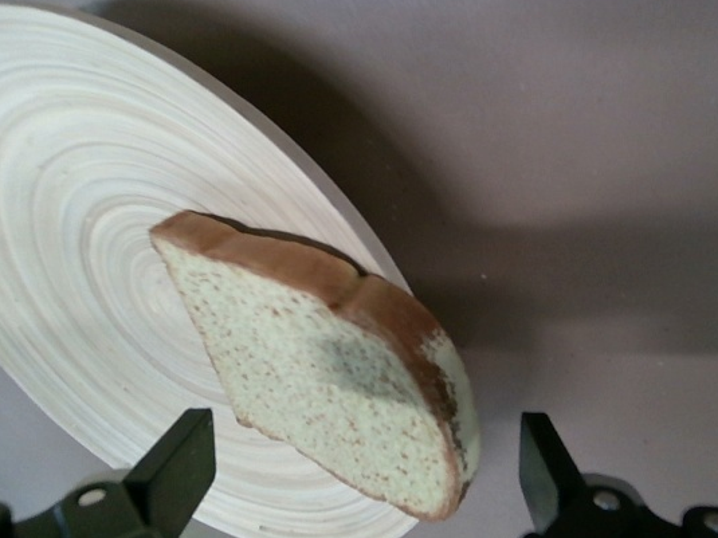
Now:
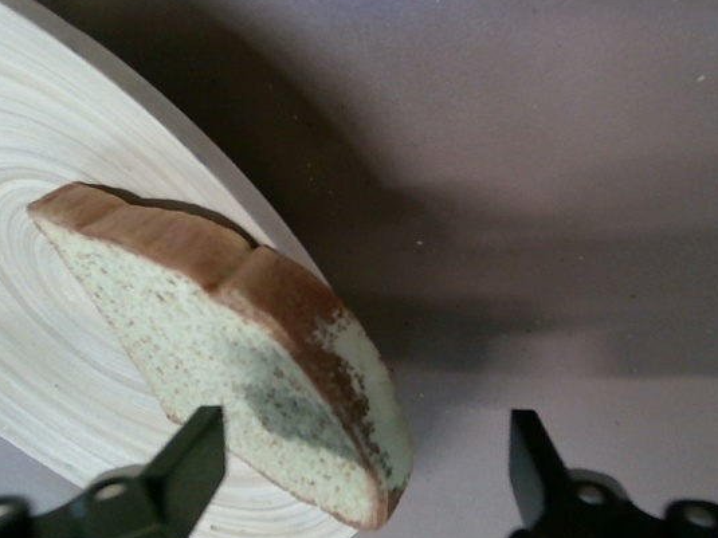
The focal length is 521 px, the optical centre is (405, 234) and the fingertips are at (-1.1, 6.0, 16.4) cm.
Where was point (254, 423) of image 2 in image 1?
[340, 424]
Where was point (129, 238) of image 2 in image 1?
[256, 262]
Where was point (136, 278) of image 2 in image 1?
[253, 295]
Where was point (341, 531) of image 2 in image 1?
[399, 526]
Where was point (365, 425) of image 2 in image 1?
[454, 424]
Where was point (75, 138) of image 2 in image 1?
[199, 175]
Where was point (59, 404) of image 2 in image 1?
[125, 406]
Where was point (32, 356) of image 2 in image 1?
[107, 360]
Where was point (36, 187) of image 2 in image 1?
[148, 212]
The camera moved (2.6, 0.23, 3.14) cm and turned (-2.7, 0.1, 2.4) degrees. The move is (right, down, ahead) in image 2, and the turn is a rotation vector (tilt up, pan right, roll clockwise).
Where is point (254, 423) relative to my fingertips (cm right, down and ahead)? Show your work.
In image 1: (340, 424)
Lens distortion: small
Without the rotation = (340, 424) rotated by (2.7, -0.1, -2.4) degrees = (347, 399)
Parallax in x = 347 - 254 = 93 px
Pixels from centre = 347 - 405 = -58 px
Depth = (focal length × move right - pixels from centre × move ahead) / parallax = (521 × 2.6 - (-58) × 3.14) / 93 = (1354.6 - (-182.12)) / 93 = 1536.72 / 93 = 16.5 cm
Right of the camera = (x - centre x) × depth / focal length = (254 - 405) × 16.5 / 521 = -4.8 cm
Down from the camera = (y - centre y) × depth / focal length = (423 - 234) × 16.5 / 521 = 6.0 cm
Offset = (right, down, depth) - fingertips = (-4.8, 6.0, 16.5) - (-1.1, 6.0, 16.4) = (-3.7, 0.0, 0.1) cm
If I closed now, would that point be between the fingertips? maybe
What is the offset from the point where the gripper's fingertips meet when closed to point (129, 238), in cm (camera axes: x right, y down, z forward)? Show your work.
In image 1: (256, 262)
Lens distortion: small
Without the rotation = (256, 262) rotated by (2.7, -0.1, -2.4) degrees = (256, 244)
Parallax in x = 256 - 129 = 127 px
Pixels from centre = 256 - 405 = -149 px
Depth = (focal length × move right - pixels from centre × move ahead) / parallax = (521 × 2.6 - (-149) × 3.14) / 127 = (1354.6 - (-467.86)) / 127 = 1822.46 / 127 = 14.4 cm
Right of the camera = (x - centre x) × depth / focal length = (129 - 405) × 14.4 / 521 = -7.6 cm
Down from the camera = (y - centre y) × depth / focal length = (238 - 234) × 14.4 / 521 = 0.1 cm
Offset = (right, down, depth) - fingertips = (-7.6, 0.1, 14.4) - (-1.1, 6.0, 16.4) = (-6.5, -5.9, -2.0) cm
If I closed now, would that point be between the fingertips? no
